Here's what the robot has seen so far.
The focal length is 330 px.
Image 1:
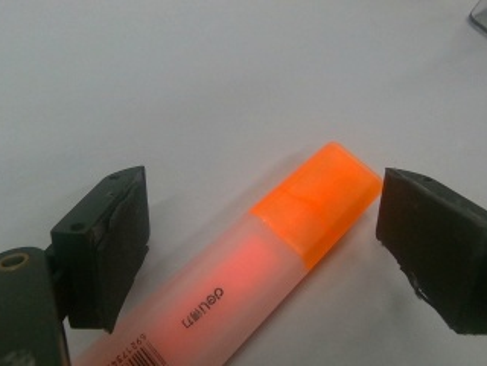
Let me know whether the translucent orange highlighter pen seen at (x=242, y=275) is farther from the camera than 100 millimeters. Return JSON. {"result": false}
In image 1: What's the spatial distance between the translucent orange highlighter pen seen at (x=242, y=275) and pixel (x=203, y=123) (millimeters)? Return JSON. {"result_mm": 66}
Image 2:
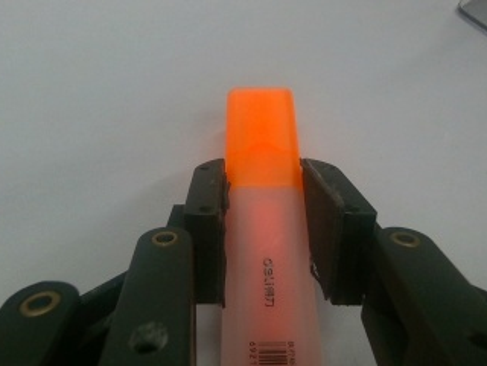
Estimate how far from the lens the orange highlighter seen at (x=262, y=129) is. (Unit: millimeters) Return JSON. {"result_mm": 96}
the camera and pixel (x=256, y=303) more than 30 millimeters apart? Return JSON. {"result": true}
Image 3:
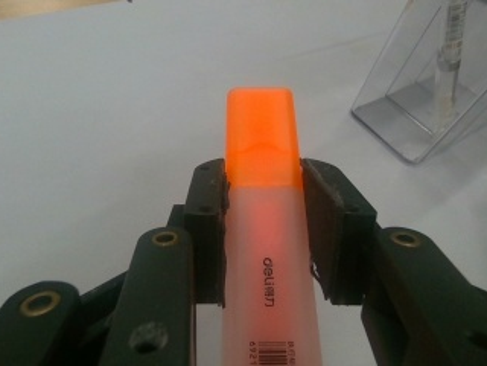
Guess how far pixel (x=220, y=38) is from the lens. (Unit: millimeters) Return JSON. {"result_mm": 271}
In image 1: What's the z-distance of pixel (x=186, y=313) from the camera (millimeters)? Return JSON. {"result_mm": 79}
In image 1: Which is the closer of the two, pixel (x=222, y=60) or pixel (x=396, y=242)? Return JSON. {"result": "pixel (x=396, y=242)"}
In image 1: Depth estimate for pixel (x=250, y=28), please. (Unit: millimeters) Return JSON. {"result_mm": 163}
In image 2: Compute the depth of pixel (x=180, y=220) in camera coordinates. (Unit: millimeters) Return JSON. {"result_mm": 84}
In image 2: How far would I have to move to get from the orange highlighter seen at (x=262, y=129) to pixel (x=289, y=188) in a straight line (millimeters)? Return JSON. {"result_mm": 19}
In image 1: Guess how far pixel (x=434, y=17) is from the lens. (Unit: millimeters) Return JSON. {"result_mm": 186}
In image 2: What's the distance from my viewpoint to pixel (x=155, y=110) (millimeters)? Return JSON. {"result_mm": 136}
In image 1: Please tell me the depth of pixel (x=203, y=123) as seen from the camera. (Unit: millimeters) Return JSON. {"result_mm": 129}
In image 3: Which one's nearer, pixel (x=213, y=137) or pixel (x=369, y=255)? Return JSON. {"result": "pixel (x=369, y=255)"}
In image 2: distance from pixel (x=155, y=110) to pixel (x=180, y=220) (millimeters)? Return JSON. {"result_mm": 68}
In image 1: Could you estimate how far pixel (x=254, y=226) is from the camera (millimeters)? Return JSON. {"result_mm": 93}
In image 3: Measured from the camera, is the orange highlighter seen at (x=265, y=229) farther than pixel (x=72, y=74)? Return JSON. {"result": false}
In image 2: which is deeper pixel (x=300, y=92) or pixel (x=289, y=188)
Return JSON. {"result": "pixel (x=300, y=92)"}
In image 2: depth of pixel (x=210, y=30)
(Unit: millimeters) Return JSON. {"result_mm": 164}
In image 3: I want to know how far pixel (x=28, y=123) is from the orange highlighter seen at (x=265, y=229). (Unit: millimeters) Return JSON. {"result_mm": 168}
